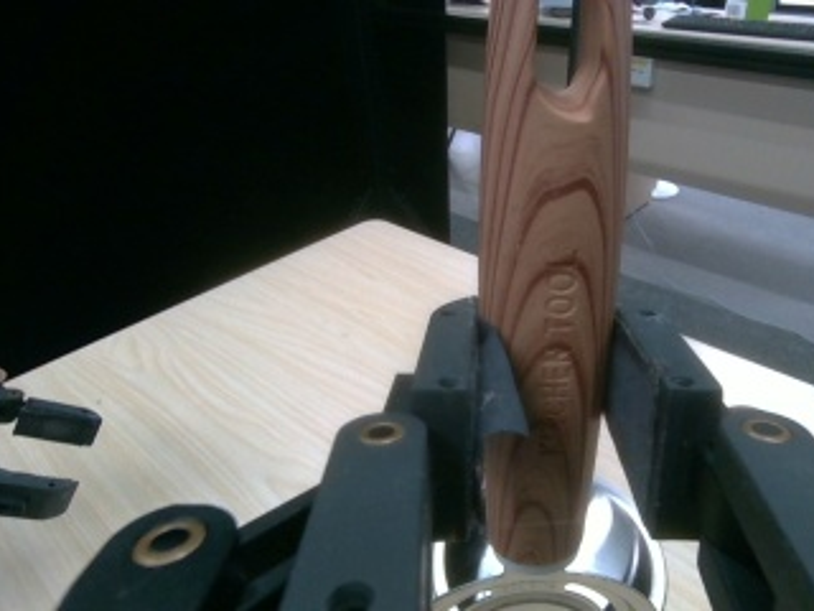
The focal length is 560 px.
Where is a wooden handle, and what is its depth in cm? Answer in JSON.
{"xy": [555, 133], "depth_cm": 8.2}
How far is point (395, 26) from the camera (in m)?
1.24
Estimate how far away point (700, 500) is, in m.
0.08
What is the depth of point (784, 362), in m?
1.27
